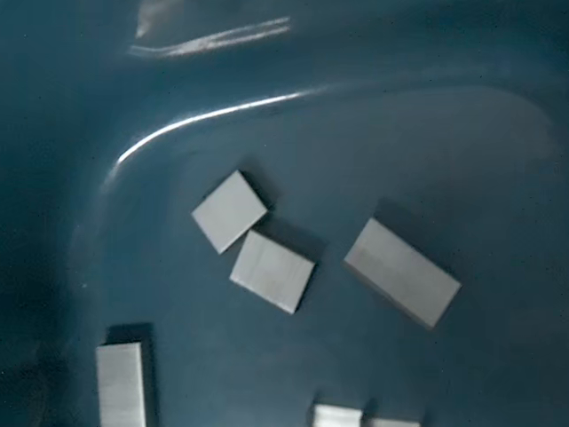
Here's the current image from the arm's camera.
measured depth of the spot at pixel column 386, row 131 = 14.1 centimeters.
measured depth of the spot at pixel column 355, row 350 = 14.4 centimeters.
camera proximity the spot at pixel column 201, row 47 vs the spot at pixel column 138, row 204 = The spot at pixel column 201, row 47.
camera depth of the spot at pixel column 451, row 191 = 13.7 centimeters.
